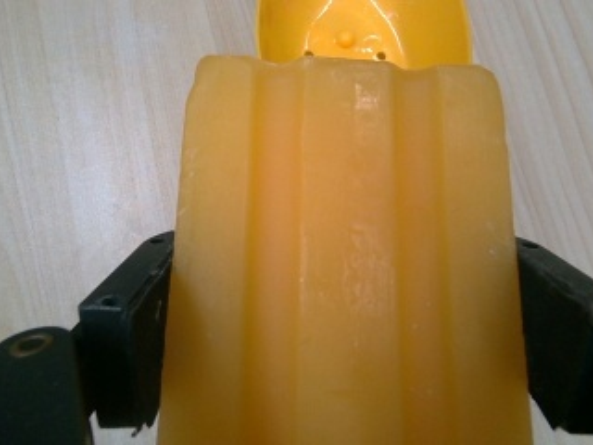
Which one is closer up, the point at x=80, y=110 or the point at x=386, y=127? -> point at x=386, y=127
Next, the distance between the point at x=80, y=110 and the point at x=378, y=310. (Unit: cm) Number only. -> 18.3
How far away does the point at x=147, y=314 sit from the point where this was shot (cm)? Number only. -> 6.8
Distance from camera: which is greater, the point at x=206, y=245 or the point at x=497, y=30? -> point at x=497, y=30
Checking: how far is the point at x=378, y=310 from my camera right now (cm)? Number only. -> 7.3
